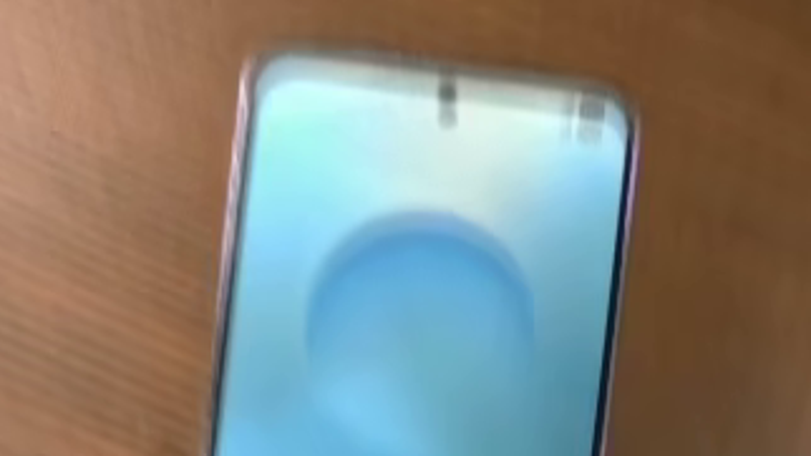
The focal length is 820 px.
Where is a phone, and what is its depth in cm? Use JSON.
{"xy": [436, 175], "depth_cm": 14.6}
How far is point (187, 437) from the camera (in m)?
0.15
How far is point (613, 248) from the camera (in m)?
0.15
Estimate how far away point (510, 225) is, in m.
0.15
